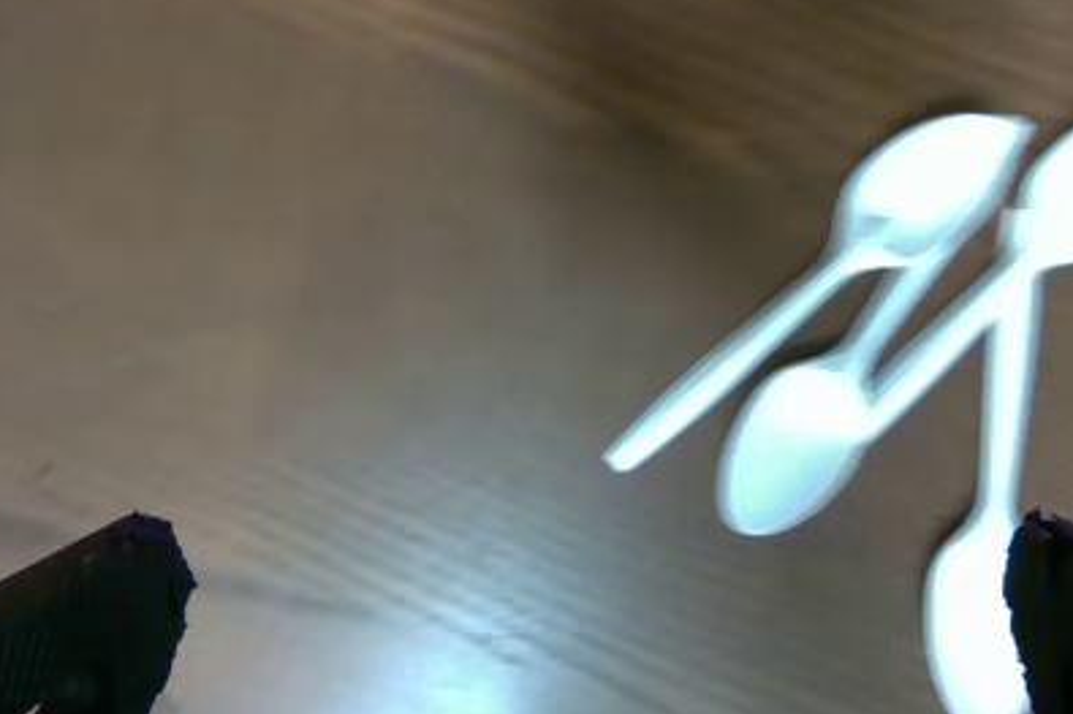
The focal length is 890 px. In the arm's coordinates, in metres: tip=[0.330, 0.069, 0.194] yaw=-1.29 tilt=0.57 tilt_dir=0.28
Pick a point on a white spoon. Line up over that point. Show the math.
White spoon: at (924, 180)
Where the gripper would land: (579, 422)
Offset right in the image ≈ 0.117 m
Offset up in the image ≈ 0.083 m
Image right, in the arm's axes = (cos(yaw), sin(yaw)) = (cos(-1.29), sin(-1.29)) = (0.277, -0.961)
Image up, in the arm's axes = (-sin(yaw), cos(yaw)) = (0.961, 0.277)
Move = offset right · image right + offset up · image up = 0.117 · (0.277, -0.961) + 0.083 · (0.961, 0.277) = (0.112, -0.089) m
Goal = tip + move = (0.330, 0.069) + (0.112, -0.089) = (0.442, -0.020) m
Length of the move = √(0.112² + (-0.089)²) = 0.143 m
Lined up to begin with (within 0.02 m)? 0.143 ≥ 0.02, so no
